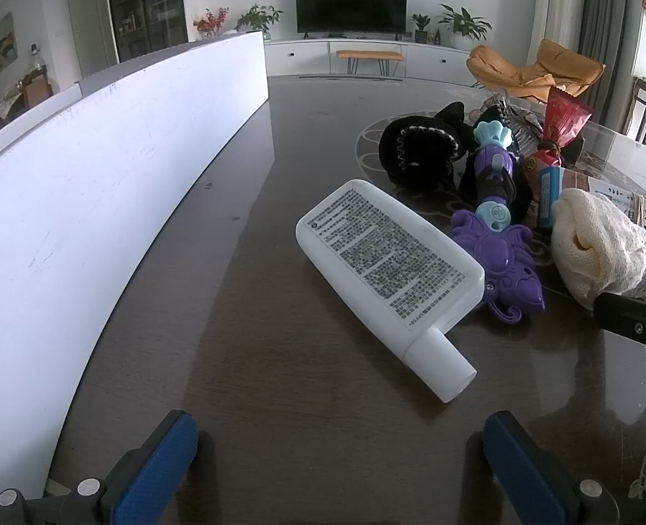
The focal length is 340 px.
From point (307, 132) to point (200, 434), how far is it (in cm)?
27.9

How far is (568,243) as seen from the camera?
0.14 m

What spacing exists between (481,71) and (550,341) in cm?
207.2

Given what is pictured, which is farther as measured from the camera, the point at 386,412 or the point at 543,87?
the point at 543,87

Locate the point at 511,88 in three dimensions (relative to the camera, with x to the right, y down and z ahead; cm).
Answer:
(102.8, -102.9, 155.9)

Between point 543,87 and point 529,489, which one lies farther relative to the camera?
point 543,87

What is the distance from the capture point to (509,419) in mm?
92

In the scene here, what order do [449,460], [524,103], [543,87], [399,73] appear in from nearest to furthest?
[449,460] → [524,103] → [543,87] → [399,73]

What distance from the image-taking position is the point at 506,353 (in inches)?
5.02

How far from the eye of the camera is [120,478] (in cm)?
6.4

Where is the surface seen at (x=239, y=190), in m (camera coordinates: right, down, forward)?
(-0.058, -0.051, 0.233)

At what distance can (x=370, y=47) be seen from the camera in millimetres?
2301

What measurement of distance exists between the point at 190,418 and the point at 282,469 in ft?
0.12

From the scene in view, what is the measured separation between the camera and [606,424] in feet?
0.32

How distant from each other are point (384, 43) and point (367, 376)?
110.44 inches

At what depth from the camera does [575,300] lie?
0.15 m

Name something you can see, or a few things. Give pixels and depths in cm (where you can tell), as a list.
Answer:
- dark table [291, 459]: 10.1 cm
- long white board [69, 199]
- white bottle [391, 276]
- purple toy [499, 243]
- cream knitted mitt [607, 251]: 12.0 cm

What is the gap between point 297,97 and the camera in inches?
16.72
